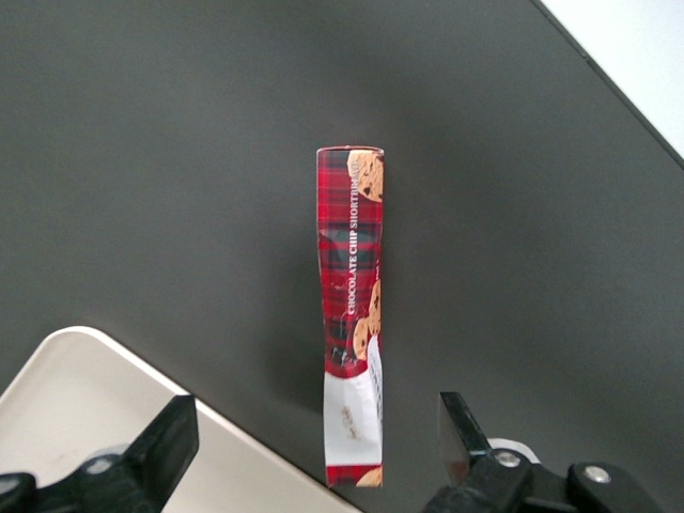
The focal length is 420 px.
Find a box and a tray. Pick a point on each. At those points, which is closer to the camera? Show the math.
Box: at (351, 311), depth ~ 26.5 cm
Tray: at (86, 406), depth ~ 36.7 cm
Depths: 26.5 < 36.7
Answer: box
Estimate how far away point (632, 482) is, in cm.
9.4
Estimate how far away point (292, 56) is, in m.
0.317
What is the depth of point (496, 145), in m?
0.336
